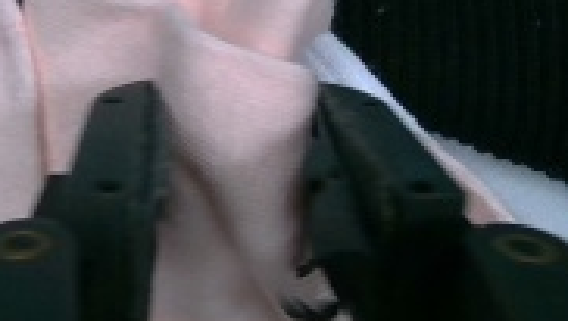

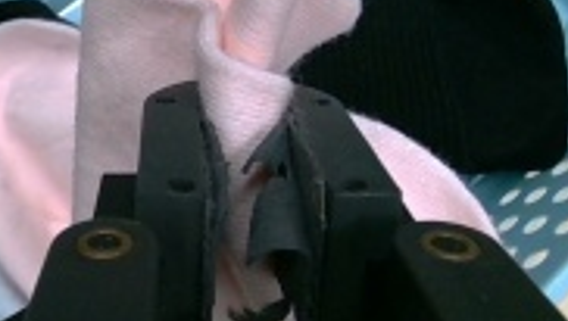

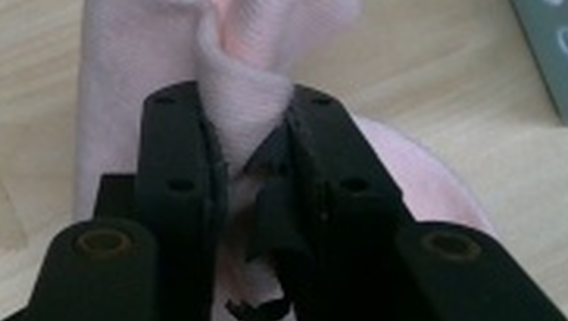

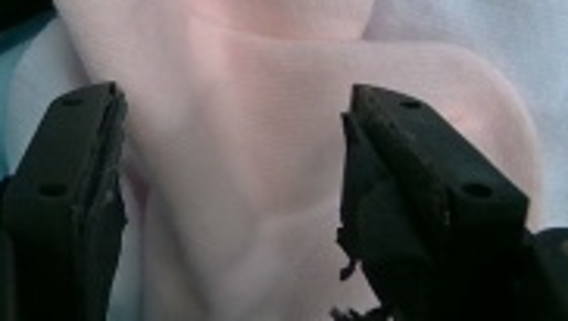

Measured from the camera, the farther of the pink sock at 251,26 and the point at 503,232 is the pink sock at 251,26.
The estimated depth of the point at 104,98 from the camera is 0.089 m.
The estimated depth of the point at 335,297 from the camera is 0.122 m.
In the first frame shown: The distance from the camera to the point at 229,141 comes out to 0.094 m.
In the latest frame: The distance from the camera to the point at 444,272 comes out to 0.076 m.
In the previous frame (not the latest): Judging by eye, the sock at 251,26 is 0.103 m from the camera.
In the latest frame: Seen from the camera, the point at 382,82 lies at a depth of 0.115 m.
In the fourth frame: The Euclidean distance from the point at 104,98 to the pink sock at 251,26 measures 0.037 m.
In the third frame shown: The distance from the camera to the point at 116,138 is 0.131 m.
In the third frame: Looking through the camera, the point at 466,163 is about 0.207 m away.
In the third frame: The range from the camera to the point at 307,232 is 0.088 m.
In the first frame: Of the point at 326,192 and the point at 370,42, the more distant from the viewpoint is the point at 370,42.
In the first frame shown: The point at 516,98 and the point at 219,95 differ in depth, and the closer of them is the point at 219,95.
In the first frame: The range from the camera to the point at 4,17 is 0.095 m.
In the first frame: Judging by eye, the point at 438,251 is 0.078 m from the camera.
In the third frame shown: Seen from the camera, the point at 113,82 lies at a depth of 0.123 m.
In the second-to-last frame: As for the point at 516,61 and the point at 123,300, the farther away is the point at 516,61.
